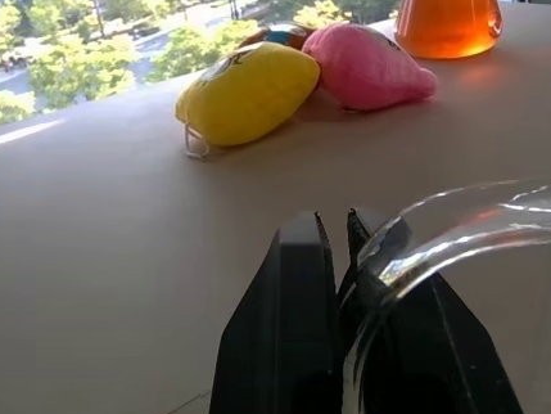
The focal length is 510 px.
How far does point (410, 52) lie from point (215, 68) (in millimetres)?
224

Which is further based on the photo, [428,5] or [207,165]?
[428,5]

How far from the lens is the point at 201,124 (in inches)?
12.88

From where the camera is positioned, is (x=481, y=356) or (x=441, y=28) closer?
(x=481, y=356)

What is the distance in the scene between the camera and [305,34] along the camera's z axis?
380mm

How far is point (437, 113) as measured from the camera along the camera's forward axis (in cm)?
34.4

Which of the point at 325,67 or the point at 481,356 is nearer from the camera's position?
the point at 481,356

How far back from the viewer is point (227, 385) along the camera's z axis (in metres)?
0.063

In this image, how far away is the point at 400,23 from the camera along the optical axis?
0.474m

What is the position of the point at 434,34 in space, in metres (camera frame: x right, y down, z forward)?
(0.143, -0.155, 0.449)

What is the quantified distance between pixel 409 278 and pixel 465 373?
1.5cm

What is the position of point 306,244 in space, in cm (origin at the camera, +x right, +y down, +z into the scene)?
(0.5, 0.6, 8.1)

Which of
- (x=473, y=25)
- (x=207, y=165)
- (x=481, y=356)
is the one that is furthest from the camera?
(x=473, y=25)

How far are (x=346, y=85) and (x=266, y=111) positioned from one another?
0.211 feet

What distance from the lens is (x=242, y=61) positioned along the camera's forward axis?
32.6 cm

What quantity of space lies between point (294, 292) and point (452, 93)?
34.7cm

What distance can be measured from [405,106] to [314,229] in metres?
0.297

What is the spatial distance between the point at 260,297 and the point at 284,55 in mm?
278

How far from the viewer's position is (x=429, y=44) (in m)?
0.454

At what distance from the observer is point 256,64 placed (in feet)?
1.064

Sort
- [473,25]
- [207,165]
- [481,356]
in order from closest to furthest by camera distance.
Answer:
[481,356] → [207,165] → [473,25]

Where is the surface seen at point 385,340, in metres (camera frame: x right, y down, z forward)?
(0.014, 0.017, 0.067)

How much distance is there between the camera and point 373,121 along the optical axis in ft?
1.124
